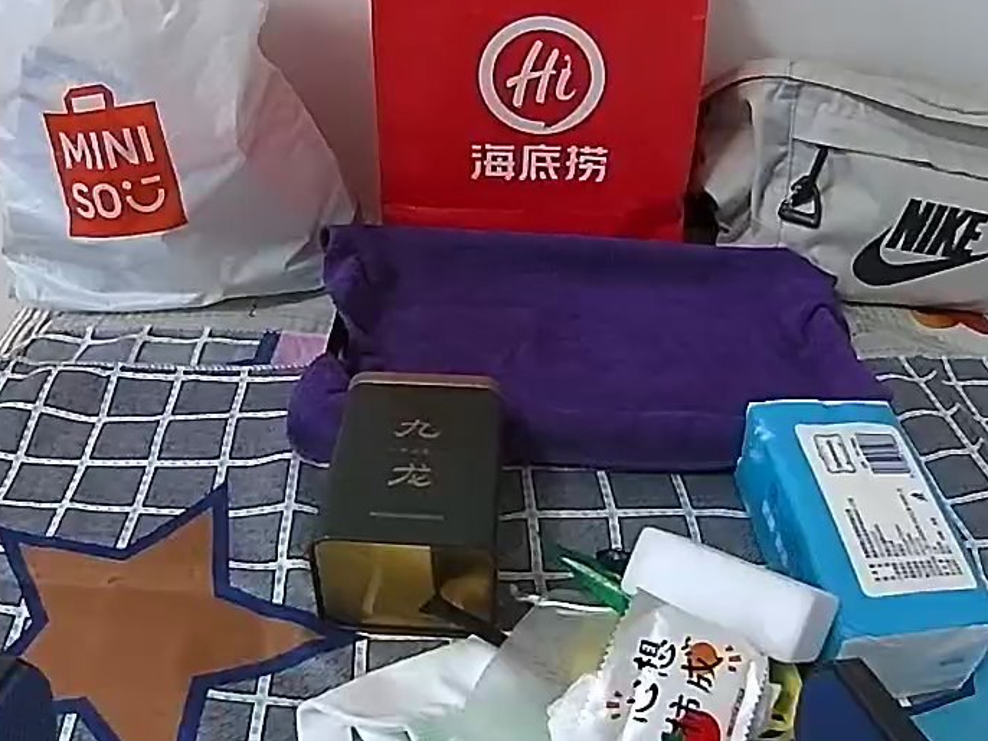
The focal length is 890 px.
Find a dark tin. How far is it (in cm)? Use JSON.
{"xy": [406, 499], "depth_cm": 38.4}
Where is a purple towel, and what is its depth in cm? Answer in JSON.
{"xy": [571, 335], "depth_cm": 58.9}
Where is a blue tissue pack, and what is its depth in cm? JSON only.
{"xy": [859, 535], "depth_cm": 37.1}
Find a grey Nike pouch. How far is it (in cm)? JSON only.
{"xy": [903, 198], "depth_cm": 58.6}
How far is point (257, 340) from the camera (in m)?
0.586
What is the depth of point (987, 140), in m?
0.578
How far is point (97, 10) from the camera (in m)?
0.452
